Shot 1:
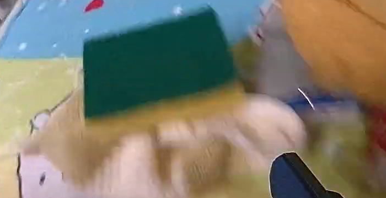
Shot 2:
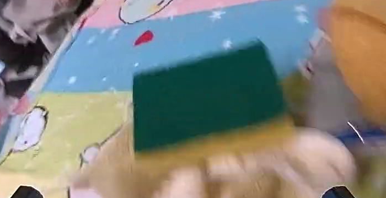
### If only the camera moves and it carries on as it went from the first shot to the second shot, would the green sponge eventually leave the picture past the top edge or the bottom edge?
the bottom edge

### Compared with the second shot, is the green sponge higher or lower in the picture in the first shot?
higher

